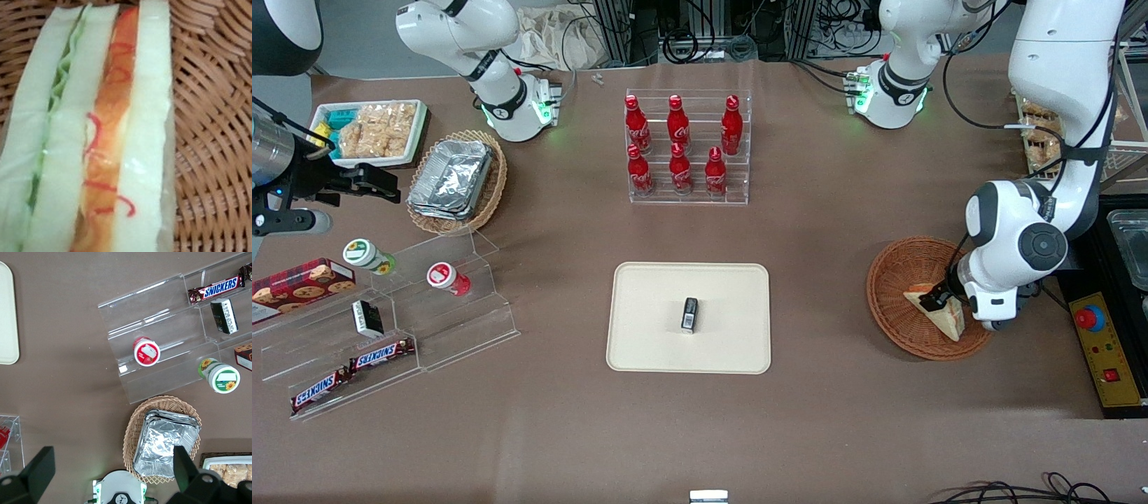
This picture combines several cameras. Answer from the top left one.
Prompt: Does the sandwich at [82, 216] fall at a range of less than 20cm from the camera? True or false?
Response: True.

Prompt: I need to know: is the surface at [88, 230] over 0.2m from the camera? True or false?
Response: False.

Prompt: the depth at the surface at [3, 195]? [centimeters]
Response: 12.0cm.

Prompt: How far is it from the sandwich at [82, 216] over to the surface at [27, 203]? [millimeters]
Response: 15mm.

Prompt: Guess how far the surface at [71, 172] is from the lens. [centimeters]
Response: 12.3cm.

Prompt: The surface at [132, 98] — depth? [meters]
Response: 0.141m.

